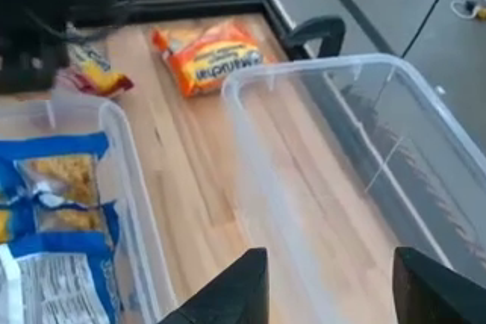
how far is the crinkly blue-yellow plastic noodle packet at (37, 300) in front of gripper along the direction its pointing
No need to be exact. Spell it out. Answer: eighteen centimetres
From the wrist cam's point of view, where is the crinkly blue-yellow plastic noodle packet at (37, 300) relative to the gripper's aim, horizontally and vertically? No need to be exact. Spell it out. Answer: left: eighteen centimetres and down: thirteen centimetres
